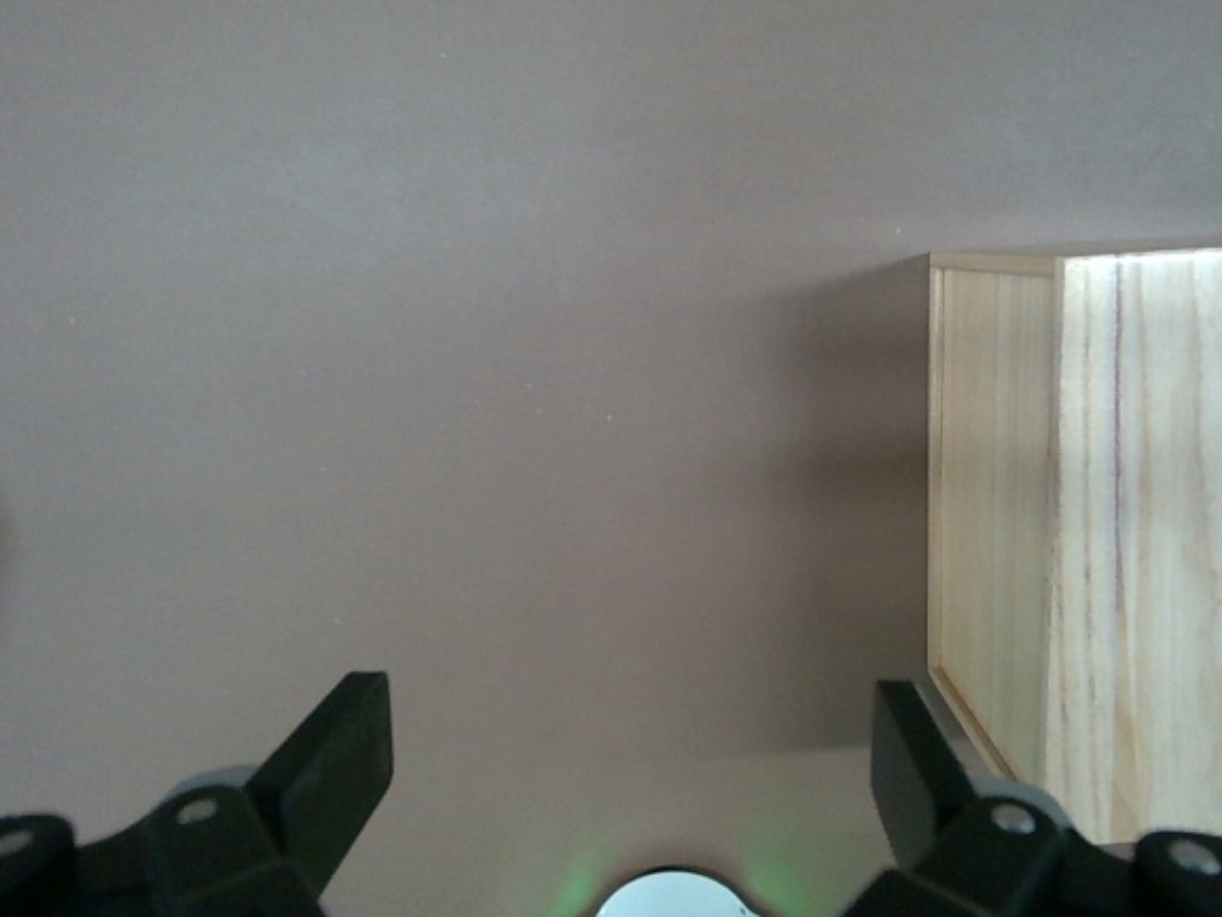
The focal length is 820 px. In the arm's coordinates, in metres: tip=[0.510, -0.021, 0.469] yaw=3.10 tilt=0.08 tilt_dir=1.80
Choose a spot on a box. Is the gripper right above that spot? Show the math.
Box: at (1187, 534)
Where the gripper would land: (658, 397)
Error right in the picture ~ 0.286 m
Error up in the picture ~ -0.052 m
Picture right, in the arm's axes = (cos(yaw), sin(yaw)) = (cos(3.10), sin(3.10)) = (-0.999, 0.042)
Picture up, in the arm's axes = (-sin(yaw), cos(yaw)) = (-0.042, -0.999)
Move = error right * picture right + error up * picture up = 0.286 * (-0.999, 0.042) + (-0.052) * (-0.042, -0.999) = (-0.284, 0.064) m
New position = tip + move = (0.510, -0.021) + (-0.284, 0.064) = (0.226, 0.043) m
Distance to move = sqrt((-0.284)**2 + 0.064**2) = 0.291 m
Lined up (within 0.02 m)? 0.291 >= 0.02, so no
